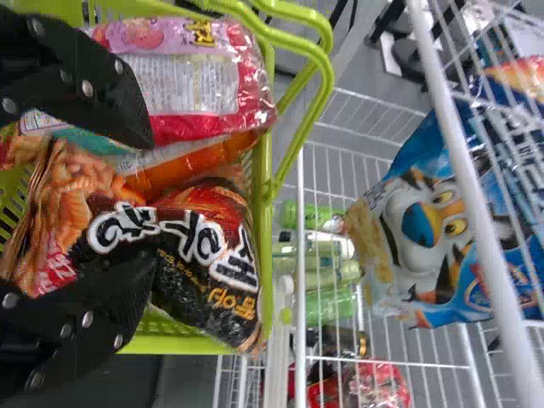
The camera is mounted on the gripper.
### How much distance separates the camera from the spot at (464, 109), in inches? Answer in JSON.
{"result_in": 14.5}

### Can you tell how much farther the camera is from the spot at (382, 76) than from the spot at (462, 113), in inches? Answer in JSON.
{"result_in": 63.0}

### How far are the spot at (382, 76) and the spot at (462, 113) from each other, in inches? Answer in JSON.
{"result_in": 70.0}

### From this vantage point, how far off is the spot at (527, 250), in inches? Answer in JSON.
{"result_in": 11.7}

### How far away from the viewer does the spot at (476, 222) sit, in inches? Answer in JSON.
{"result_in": 7.2}

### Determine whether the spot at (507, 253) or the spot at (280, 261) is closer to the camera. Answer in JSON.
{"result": "spot at (507, 253)"}

